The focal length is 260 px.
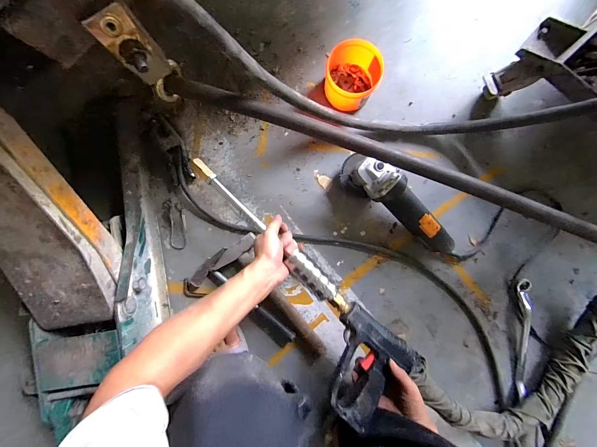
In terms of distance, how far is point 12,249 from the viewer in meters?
0.384

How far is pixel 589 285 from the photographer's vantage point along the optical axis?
577mm

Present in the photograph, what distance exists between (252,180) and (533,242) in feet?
2.039

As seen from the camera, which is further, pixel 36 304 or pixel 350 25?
pixel 350 25

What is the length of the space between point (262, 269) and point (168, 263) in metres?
0.289

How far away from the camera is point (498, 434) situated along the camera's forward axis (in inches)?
18.19

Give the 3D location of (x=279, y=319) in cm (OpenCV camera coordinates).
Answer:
(-4.1, 20.4, 55.2)

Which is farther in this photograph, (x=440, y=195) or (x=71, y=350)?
(x=440, y=195)

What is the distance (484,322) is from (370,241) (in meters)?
0.297

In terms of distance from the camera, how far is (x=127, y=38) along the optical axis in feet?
0.937

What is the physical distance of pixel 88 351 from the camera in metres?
0.431

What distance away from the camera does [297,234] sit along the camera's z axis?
1.925 ft

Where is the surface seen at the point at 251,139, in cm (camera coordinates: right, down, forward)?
(-10.5, -19.0, 58.4)

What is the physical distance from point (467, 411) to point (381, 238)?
0.347m

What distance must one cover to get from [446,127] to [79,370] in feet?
2.699

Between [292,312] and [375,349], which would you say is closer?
[375,349]

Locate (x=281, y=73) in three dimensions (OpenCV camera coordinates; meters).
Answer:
(-0.038, -0.339, 0.583)

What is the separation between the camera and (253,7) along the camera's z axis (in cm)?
56.1

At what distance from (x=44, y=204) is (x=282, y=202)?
388 mm

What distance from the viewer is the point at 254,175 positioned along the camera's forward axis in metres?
0.586

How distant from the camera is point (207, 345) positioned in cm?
33.9
